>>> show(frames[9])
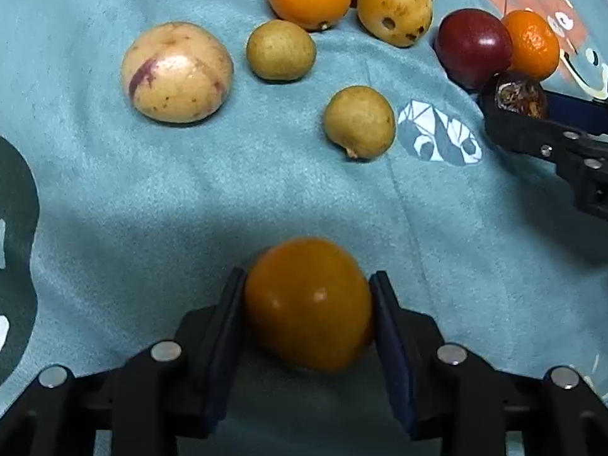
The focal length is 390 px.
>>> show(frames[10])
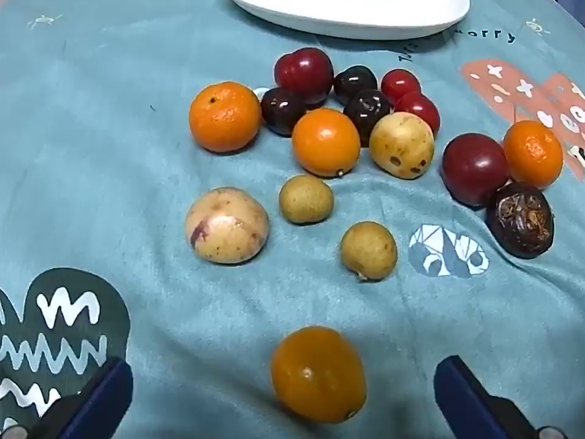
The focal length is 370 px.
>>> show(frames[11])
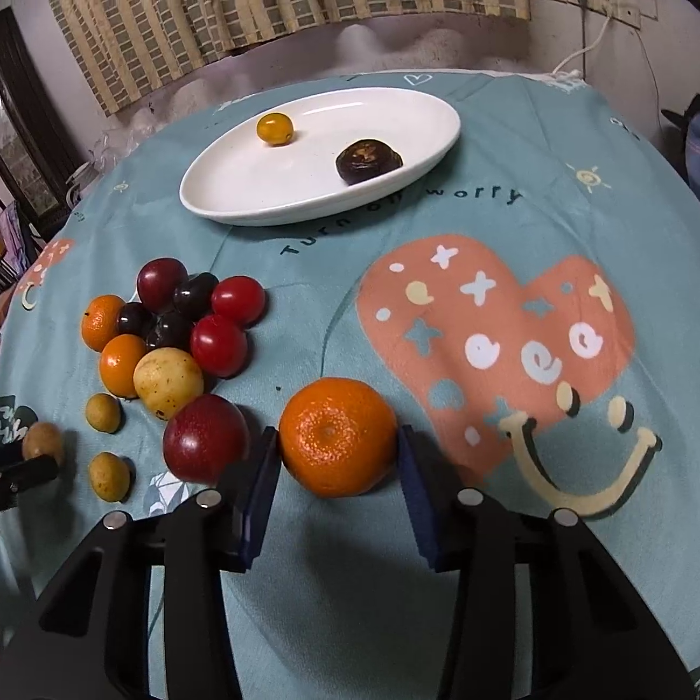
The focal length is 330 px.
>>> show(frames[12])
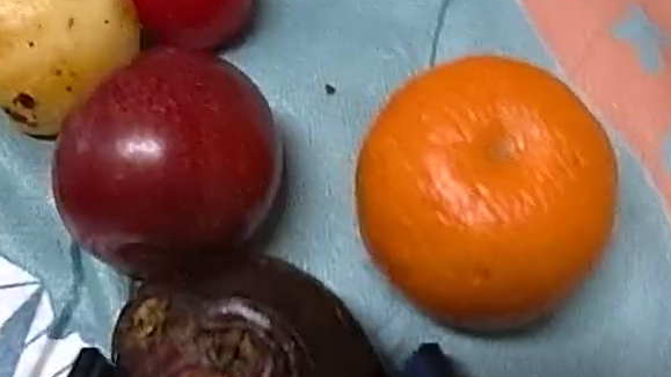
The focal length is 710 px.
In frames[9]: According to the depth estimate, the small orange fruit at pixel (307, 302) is 0.094 m from the camera.
